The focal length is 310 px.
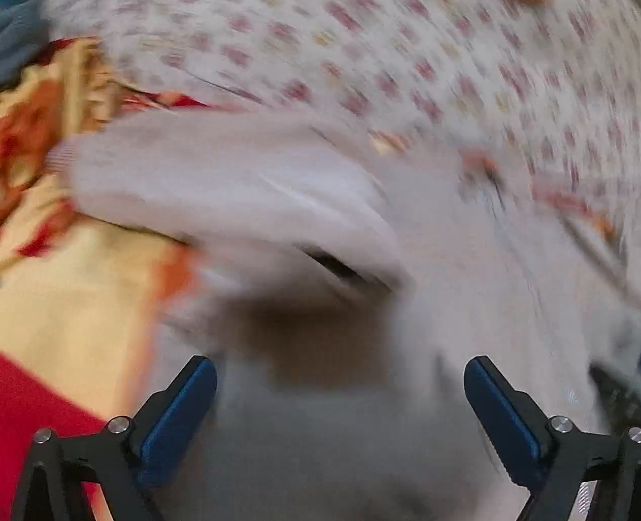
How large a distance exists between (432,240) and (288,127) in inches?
5.43

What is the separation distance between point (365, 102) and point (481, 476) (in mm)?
390

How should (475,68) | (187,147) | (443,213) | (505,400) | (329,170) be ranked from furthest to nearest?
(475,68)
(443,213)
(187,147)
(329,170)
(505,400)

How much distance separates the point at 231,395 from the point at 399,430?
0.239 feet

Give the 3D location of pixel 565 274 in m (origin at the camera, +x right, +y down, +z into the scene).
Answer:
(0.226, 0.011, 0.224)

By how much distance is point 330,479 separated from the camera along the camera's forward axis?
0.100m

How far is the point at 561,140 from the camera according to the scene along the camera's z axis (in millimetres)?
349

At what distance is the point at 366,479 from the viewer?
10.1cm

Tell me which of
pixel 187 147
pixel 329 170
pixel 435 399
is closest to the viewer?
pixel 435 399

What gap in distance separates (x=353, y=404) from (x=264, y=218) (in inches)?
3.59

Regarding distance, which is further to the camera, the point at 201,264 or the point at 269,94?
the point at 269,94

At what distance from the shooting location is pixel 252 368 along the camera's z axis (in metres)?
0.127

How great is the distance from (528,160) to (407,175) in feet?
0.782

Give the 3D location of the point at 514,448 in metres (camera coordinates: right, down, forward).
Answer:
(0.054, 0.052, 0.063)

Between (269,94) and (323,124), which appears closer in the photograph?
(323,124)

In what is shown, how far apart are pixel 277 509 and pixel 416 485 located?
5.6cm

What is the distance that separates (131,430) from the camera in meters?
0.064

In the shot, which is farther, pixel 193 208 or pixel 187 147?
pixel 187 147

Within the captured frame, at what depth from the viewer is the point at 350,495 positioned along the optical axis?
0.096m

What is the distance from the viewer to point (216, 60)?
34.1 centimetres

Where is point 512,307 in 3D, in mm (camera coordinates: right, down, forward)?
(131, 32, 183)

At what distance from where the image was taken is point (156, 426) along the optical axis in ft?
0.221

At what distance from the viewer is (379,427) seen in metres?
0.118
